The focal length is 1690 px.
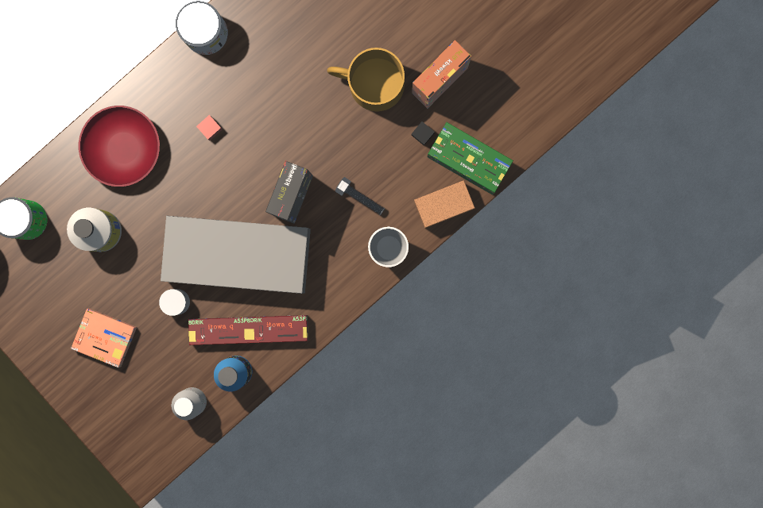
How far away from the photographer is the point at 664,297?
364.4cm

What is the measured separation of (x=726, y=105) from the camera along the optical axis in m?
3.65

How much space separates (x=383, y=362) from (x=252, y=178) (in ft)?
3.05

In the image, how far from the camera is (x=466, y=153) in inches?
107.90

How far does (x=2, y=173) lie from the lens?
3666mm

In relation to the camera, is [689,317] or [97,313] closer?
[97,313]

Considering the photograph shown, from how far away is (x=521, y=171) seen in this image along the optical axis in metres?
2.82

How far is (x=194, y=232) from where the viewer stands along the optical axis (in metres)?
2.74

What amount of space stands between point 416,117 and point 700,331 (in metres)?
1.11

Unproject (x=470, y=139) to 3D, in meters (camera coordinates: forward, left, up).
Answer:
(2.741, -0.145, 0.186)

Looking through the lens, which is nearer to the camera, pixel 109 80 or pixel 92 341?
pixel 92 341

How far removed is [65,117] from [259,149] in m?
0.98

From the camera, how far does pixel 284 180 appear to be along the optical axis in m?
2.65

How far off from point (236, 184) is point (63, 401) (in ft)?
1.52

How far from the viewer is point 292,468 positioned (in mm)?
3649

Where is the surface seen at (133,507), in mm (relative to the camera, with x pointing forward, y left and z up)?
(3587, 526, -539)

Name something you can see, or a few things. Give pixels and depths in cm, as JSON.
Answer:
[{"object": "cube", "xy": [209, 128], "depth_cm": 279.6}]
